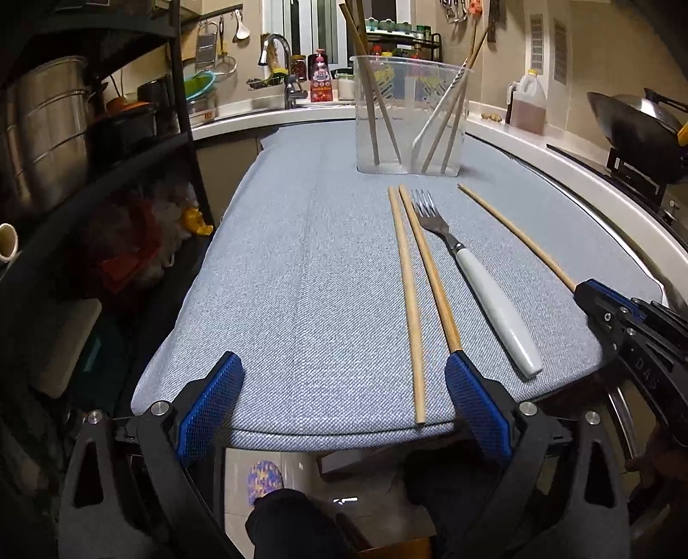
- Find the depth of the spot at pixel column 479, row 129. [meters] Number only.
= 0.517
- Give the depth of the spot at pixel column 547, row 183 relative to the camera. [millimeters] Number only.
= 335
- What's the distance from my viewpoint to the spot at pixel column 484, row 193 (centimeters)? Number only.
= 27.6
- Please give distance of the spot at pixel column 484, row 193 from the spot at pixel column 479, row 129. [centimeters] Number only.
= 39.6
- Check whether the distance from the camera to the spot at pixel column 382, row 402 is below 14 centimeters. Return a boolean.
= True
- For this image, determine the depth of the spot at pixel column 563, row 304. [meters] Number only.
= 0.140
